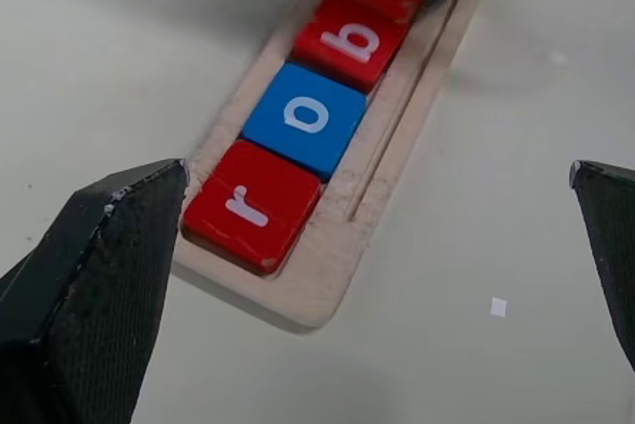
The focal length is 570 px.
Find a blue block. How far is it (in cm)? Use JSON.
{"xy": [306, 119], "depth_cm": 17.5}
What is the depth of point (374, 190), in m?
0.171
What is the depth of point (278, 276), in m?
0.158
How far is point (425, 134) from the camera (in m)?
0.183
